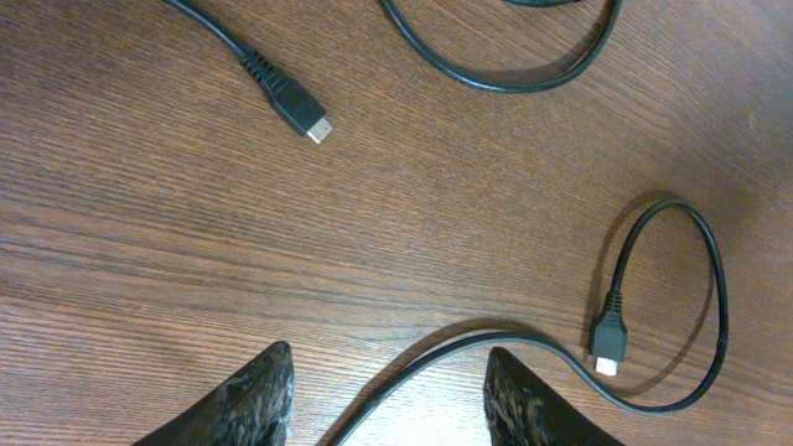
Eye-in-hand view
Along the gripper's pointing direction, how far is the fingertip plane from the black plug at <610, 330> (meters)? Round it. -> 0.13 m
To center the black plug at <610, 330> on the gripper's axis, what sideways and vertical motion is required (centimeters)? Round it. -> Right 14 cm, down 10 cm
